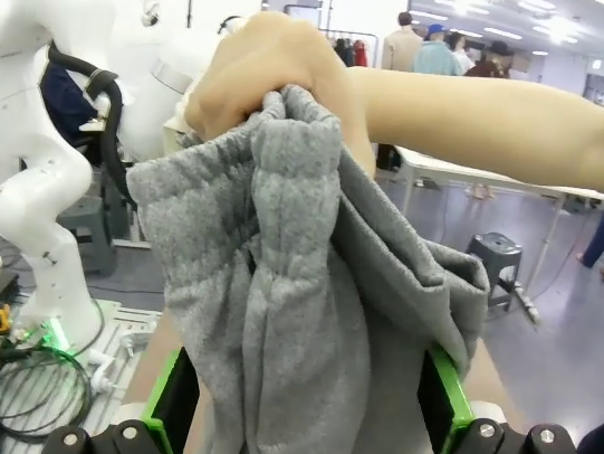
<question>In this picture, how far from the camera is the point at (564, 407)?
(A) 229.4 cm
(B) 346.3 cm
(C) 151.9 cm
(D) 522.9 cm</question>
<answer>(C)</answer>
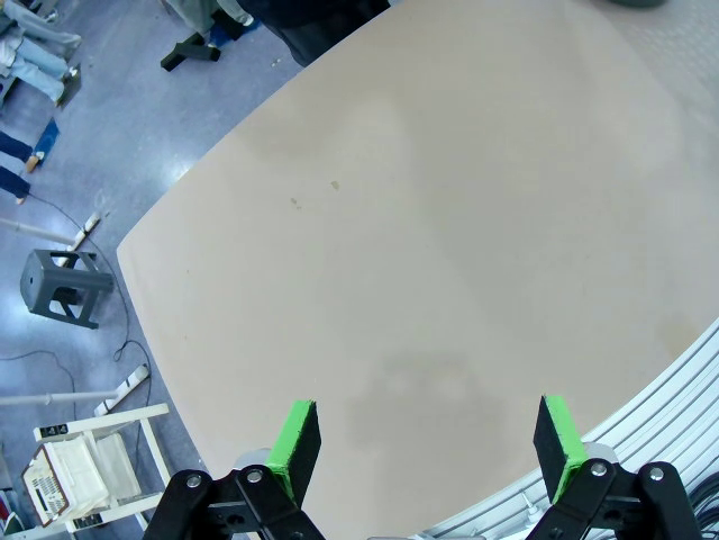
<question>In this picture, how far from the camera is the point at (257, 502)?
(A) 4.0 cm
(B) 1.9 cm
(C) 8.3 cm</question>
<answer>(C)</answer>
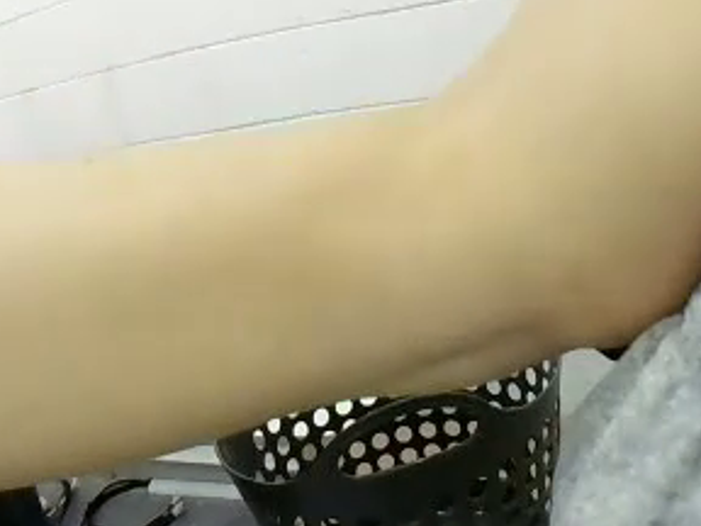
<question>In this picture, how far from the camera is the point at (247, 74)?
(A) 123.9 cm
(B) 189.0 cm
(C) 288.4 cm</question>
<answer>(B)</answer>
